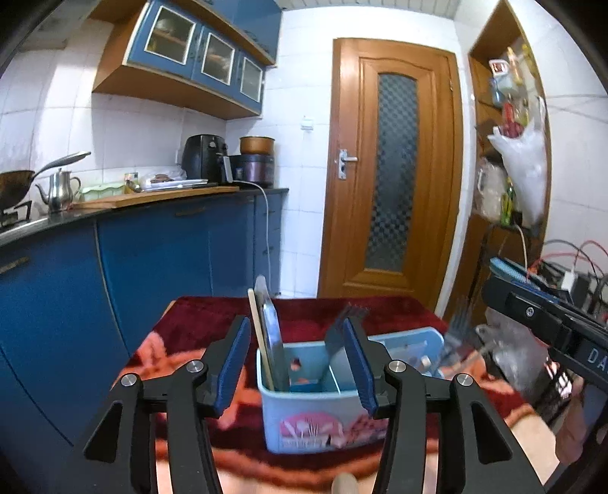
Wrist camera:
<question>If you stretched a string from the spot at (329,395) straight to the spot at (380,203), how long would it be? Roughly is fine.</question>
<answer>Around 134 centimeters, point to point.</answer>
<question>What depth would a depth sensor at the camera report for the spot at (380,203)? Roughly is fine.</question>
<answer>Estimated at 133 centimeters.</answer>
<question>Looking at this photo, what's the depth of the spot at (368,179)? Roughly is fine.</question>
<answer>The spot at (368,179) sits about 129 centimeters away.</answer>
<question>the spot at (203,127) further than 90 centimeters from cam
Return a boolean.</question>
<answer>true</answer>
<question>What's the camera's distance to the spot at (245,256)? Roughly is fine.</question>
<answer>Depth: 120 centimeters.</answer>
